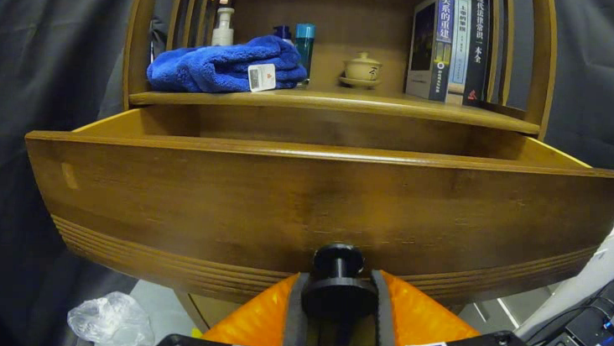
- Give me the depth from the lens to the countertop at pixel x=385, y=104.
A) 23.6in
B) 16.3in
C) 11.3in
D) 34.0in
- C
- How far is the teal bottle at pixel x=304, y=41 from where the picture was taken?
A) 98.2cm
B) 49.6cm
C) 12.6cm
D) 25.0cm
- B
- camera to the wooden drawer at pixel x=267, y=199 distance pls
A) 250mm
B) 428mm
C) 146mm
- C
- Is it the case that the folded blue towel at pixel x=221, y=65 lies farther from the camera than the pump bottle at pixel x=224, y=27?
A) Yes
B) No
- B
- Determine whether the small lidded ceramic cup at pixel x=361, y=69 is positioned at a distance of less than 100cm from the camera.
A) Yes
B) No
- A
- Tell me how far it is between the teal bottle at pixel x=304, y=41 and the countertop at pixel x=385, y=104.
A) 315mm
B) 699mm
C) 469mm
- A
